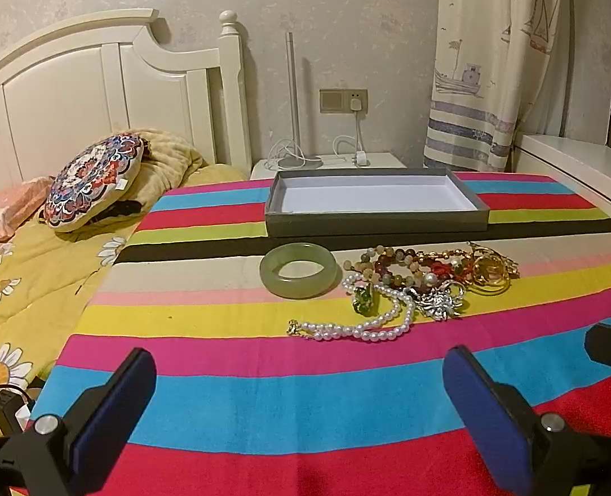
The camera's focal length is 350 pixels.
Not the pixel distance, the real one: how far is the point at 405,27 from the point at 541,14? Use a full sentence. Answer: A string stretched from the point at 405,27 to the point at 541,14 would measure 599 mm.
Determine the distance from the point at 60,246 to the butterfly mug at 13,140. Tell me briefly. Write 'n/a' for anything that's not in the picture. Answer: n/a
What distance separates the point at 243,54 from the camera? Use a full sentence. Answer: Looking through the camera, the point at 243,54 is about 1085 mm away.
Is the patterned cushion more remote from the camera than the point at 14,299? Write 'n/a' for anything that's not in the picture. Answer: yes
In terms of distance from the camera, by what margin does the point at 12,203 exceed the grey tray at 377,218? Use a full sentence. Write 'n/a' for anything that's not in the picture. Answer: The difference in camera distance, the point at 12,203 minus the grey tray at 377,218, is 538 mm.
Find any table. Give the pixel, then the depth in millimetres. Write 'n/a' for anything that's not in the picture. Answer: 301,474, 182 mm
